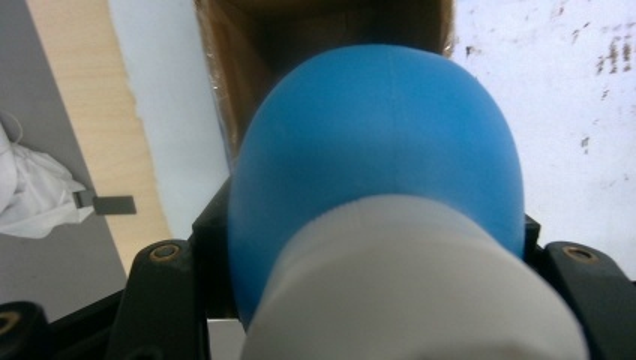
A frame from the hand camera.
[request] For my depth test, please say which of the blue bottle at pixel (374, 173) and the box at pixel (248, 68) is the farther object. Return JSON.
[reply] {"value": "box"}
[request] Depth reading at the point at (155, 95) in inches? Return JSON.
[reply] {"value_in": 12.3}
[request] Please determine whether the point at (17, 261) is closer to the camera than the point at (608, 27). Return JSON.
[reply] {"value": false}
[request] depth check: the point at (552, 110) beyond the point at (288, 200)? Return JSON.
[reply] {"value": true}
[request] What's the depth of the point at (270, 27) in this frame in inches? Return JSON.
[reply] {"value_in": 10.7}
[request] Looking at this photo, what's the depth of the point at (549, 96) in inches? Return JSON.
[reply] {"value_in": 11.5}
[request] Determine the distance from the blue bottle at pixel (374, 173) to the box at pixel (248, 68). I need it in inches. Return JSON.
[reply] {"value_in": 5.3}
